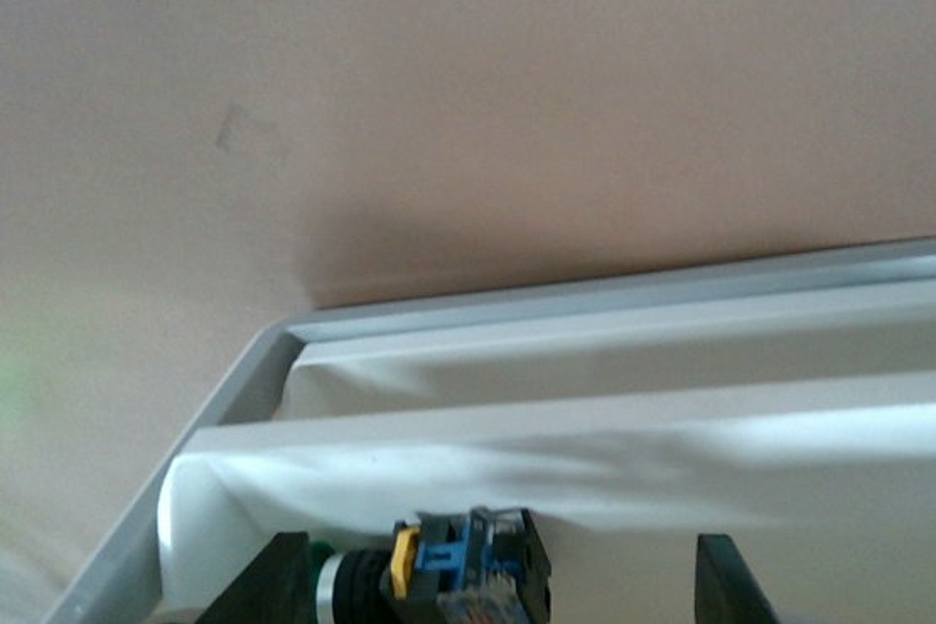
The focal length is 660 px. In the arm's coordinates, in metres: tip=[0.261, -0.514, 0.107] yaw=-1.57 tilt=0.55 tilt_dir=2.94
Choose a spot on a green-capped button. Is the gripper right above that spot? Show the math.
Green-capped button: pixel (447, 586)
Where the gripper would land: (520, 485)
Error right in the picture ≈ -0.018 m
Error up in the picture ≈ -0.023 m
Picture right, in the arm's axes = (cos(yaw), sin(yaw)) = (cos(-1.57), sin(-1.57)) = (0.001, -1.000)
Picture up, in the arm's axes = (-sin(yaw), cos(yaw)) = (1.000, 0.001)
Move = error right · picture right + error up · picture up = -0.018 · (0.001, -1.000) + (-0.023) · (1.000, 0.001) = (-0.023, 0.018) m
New position = tip + move = (0.261, -0.514) + (-0.023, 0.018) = (0.238, -0.496) m
Length of the move = √((-0.023)² + 0.018²) = 0.029 m
Lined up (within 0.02 m)? 0.029 ≥ 0.02, so no
